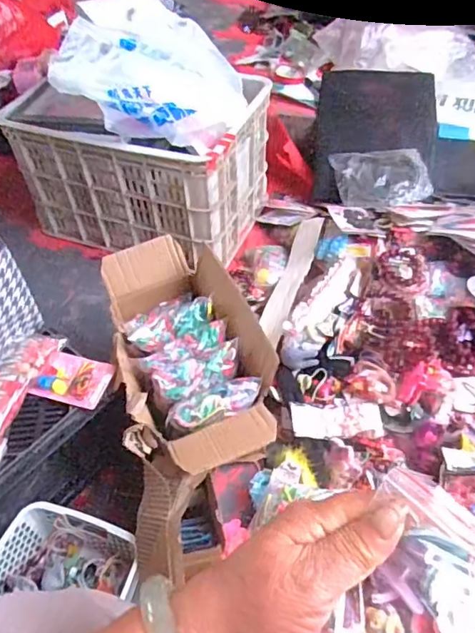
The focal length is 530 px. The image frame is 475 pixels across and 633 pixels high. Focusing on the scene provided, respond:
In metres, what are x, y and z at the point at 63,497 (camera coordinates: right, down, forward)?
(-0.267, 0.276, 0.807)

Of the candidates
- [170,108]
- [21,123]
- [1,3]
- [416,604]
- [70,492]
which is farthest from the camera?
[1,3]

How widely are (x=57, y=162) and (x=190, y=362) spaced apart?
23.32 inches

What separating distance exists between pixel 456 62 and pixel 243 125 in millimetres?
696

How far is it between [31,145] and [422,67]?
39.25 inches

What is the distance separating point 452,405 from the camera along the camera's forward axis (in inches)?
34.94

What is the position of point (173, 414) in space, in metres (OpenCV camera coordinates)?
(-0.085, 0.130, 0.704)

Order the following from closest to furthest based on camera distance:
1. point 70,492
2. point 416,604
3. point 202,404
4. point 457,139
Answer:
point 416,604
point 202,404
point 70,492
point 457,139

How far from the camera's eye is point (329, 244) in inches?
42.89

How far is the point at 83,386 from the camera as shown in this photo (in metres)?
0.766

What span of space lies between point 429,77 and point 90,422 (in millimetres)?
1164

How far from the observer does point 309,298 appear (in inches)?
39.77

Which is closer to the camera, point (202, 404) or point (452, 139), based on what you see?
point (202, 404)

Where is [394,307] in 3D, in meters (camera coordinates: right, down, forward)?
(0.282, -0.017, 0.955)

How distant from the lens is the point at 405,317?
0.947 meters

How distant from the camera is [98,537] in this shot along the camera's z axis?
76.1 centimetres

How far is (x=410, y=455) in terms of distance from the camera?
2.834 feet

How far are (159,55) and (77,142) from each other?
0.771ft

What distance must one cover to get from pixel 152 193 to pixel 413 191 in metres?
0.571

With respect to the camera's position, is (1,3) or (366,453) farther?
(1,3)

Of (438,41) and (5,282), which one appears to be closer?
(5,282)

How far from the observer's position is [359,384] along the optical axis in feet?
3.024

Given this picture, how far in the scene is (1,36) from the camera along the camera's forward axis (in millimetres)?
1417
